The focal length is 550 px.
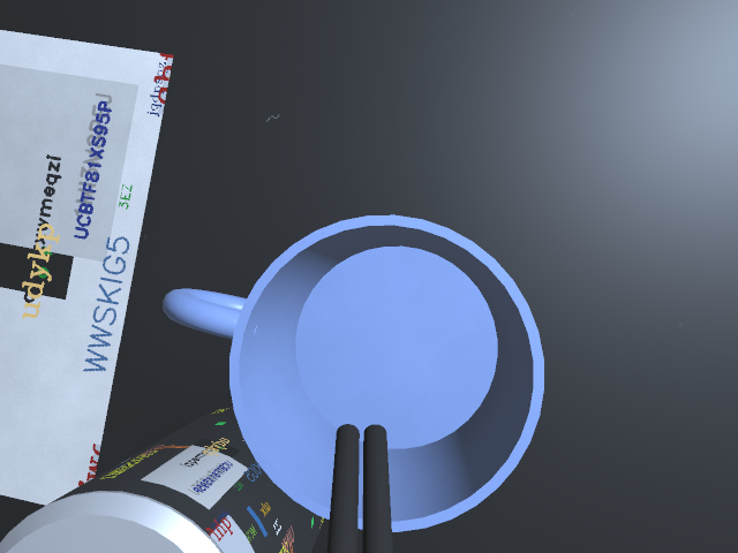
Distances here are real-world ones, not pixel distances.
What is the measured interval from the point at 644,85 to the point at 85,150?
0.805 feet

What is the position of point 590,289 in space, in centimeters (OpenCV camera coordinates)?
(9.2, 0.6, 23.0)

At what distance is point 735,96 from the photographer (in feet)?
0.743

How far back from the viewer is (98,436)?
248mm

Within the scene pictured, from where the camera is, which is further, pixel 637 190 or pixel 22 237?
pixel 22 237

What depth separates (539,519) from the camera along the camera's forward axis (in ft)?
0.752

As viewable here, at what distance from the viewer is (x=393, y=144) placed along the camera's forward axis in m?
0.239

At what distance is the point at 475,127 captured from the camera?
0.236 metres

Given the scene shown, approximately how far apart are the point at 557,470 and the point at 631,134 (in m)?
0.143

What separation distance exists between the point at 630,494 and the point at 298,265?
166mm

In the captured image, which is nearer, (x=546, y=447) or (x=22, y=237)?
(x=546, y=447)

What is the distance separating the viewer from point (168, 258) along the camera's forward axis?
24.7 cm

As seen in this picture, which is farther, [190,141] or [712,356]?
[190,141]

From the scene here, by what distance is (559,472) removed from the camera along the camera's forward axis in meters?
0.229

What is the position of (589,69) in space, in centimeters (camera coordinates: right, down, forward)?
(9.3, -8.7, 23.2)

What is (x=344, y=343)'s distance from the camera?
0.235 metres

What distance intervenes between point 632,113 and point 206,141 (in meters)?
0.183
